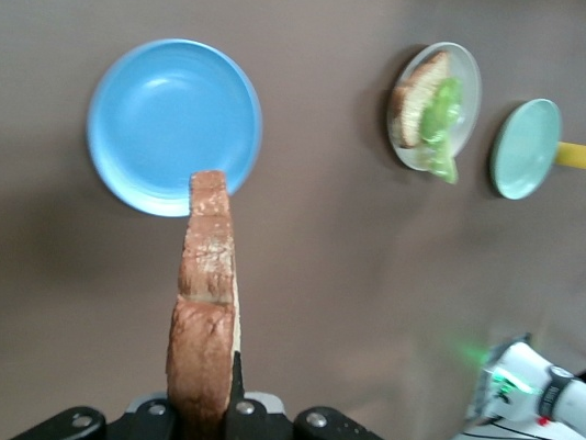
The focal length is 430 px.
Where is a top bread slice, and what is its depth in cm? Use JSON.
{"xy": [412, 97], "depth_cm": 60.0}
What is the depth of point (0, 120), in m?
0.412
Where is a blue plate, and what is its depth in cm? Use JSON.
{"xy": [175, 113], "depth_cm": 48.8}
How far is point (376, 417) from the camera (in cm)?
91.1
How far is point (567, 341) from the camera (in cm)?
130.4
